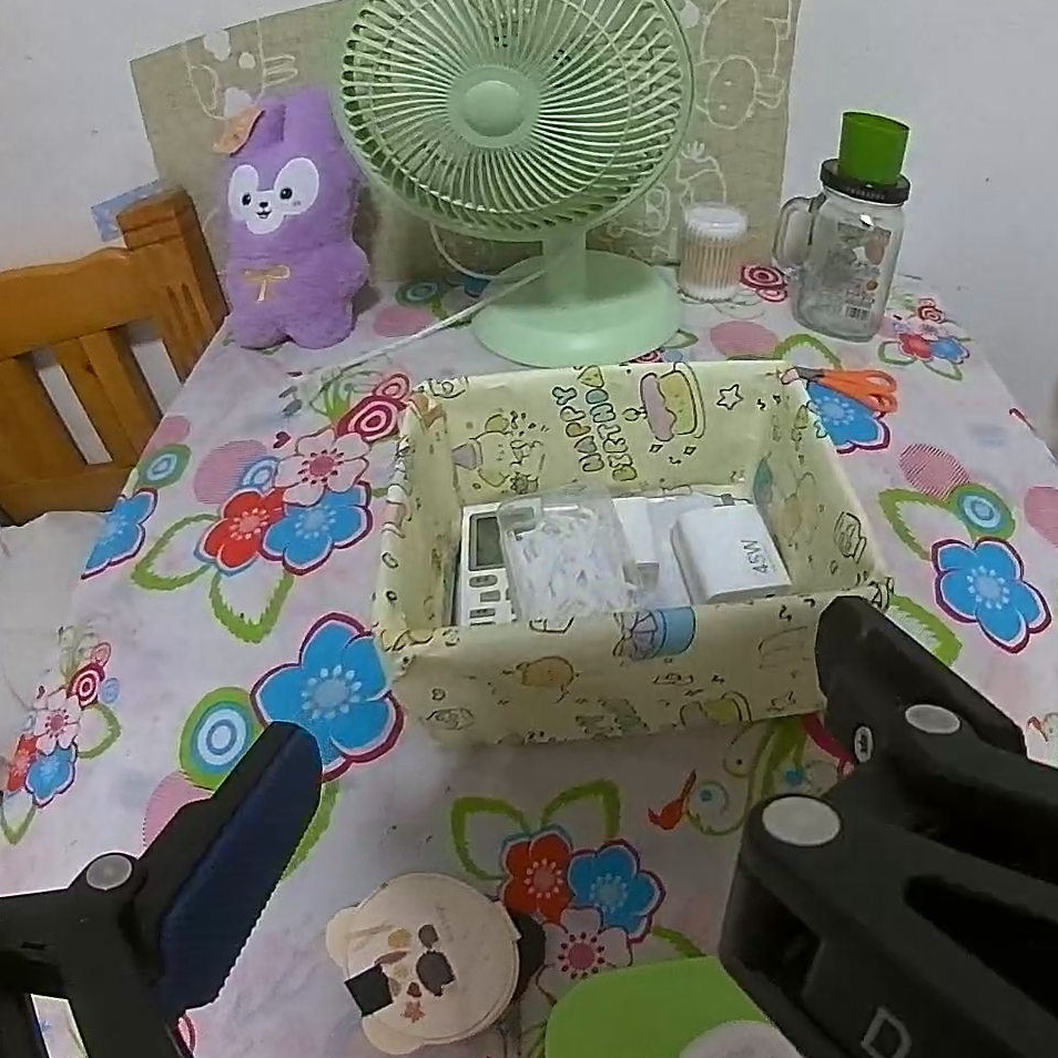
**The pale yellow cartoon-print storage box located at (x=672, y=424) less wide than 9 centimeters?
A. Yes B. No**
B. No

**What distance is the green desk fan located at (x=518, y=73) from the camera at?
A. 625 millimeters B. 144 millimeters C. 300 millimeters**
C. 300 millimeters

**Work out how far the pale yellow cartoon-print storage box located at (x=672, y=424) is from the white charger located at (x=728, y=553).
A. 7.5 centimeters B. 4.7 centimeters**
A. 7.5 centimeters

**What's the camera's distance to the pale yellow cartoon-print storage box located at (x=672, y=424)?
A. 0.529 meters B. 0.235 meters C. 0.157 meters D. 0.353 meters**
D. 0.353 meters

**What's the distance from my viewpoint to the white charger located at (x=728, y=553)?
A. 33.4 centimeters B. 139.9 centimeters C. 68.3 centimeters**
A. 33.4 centimeters

